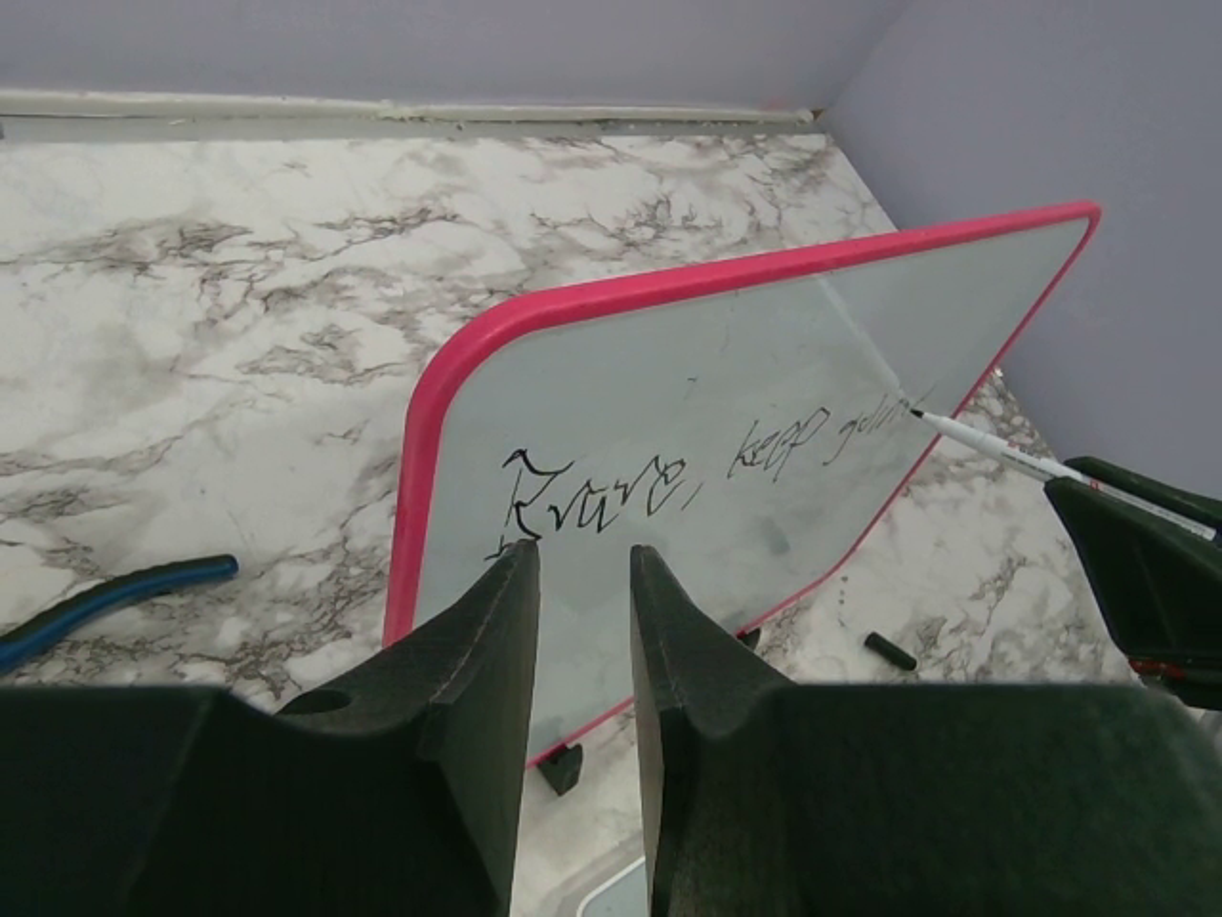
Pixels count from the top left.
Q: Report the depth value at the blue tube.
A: 30 cm
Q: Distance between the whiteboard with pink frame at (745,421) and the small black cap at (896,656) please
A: 36 cm
